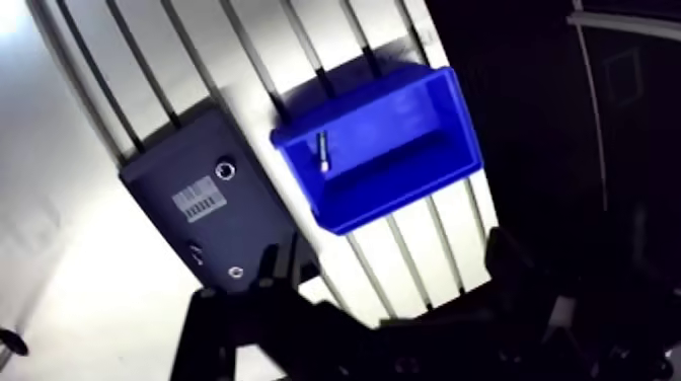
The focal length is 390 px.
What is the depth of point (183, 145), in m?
0.347
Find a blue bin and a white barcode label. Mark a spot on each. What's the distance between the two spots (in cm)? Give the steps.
Blue bin: pixel (402, 150), depth ~ 40.1 cm
White barcode label: pixel (200, 200), depth ~ 39.8 cm
Difference in the image plane ~ 22.0 cm
Depth difference = 40.1 - 39.8 = 0.3 cm
Distance = sqrt(difference in the image plane**2 + depth difference**2) = sqrt(22.0**2 + 0.3**2) = 22.0 cm
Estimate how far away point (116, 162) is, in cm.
36.6
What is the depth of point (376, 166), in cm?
40.2
